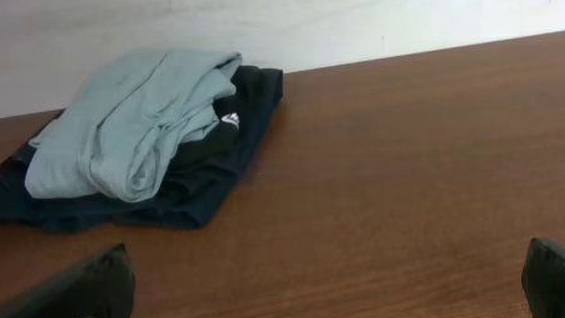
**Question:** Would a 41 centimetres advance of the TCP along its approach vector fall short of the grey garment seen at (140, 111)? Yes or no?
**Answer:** no

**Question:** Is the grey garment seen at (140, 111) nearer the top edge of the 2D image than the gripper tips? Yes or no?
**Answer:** Yes.

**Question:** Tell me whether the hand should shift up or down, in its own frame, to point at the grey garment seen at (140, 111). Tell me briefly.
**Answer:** Move the gripper down.

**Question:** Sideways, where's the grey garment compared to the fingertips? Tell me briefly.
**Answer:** Looks like 18.4 centimetres to the left.

